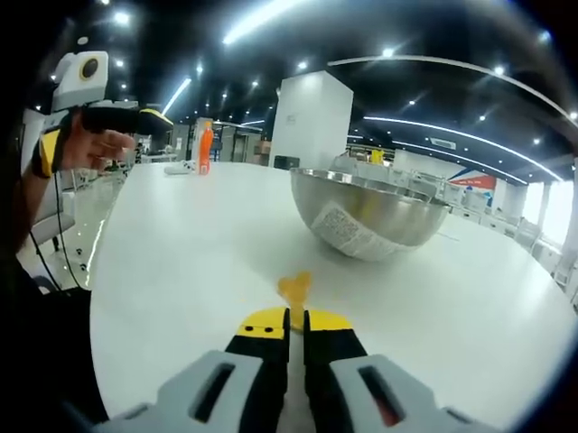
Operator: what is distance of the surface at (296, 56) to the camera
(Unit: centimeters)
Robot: 249.0 centimeters
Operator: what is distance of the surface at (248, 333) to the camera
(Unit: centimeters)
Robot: 7.7 centimeters
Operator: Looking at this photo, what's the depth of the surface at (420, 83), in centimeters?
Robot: 234.8 centimeters
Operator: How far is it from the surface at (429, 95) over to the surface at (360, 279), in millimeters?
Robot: 4414 millimeters
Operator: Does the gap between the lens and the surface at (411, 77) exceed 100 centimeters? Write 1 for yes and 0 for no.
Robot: 1
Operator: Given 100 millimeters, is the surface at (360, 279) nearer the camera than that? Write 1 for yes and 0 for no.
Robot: 0
